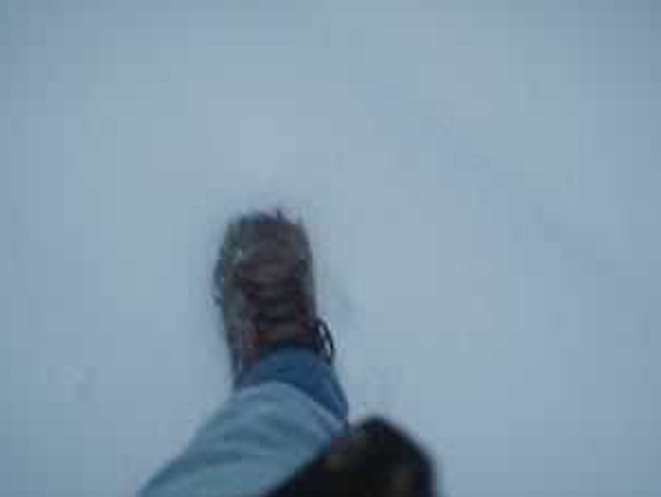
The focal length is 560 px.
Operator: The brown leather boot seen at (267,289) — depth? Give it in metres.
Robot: It's 0.754 m away.
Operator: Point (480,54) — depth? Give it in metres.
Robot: It's 0.838 m away.
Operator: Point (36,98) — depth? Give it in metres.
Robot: It's 0.717 m away.
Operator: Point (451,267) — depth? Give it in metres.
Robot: It's 0.794 m away.
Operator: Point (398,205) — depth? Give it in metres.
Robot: It's 0.805 m away.
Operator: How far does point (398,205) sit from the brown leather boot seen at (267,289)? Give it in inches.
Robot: Roughly 8.8 in in a straight line.
